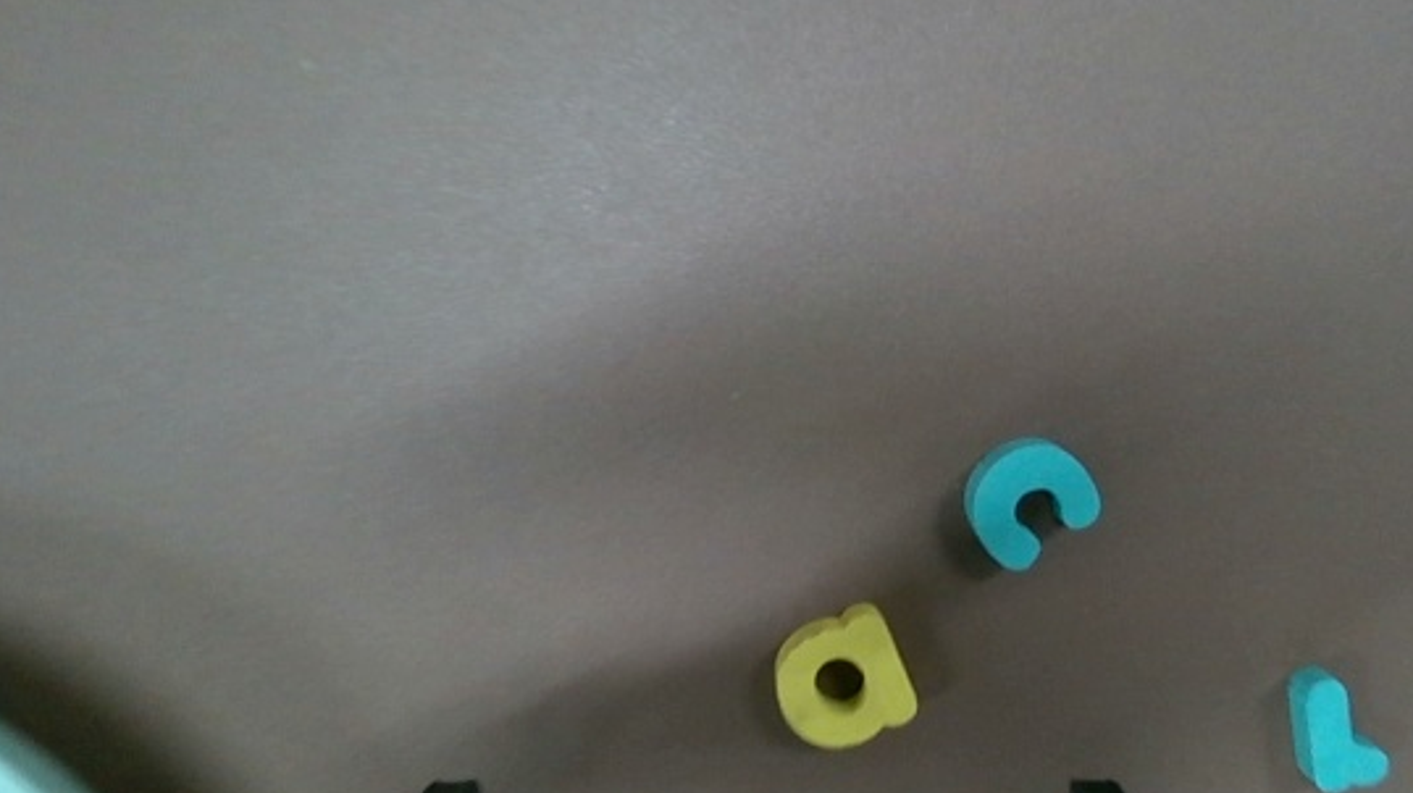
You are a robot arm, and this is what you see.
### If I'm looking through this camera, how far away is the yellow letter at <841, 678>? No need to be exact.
Around 20 centimetres.

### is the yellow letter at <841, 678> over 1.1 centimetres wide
Yes

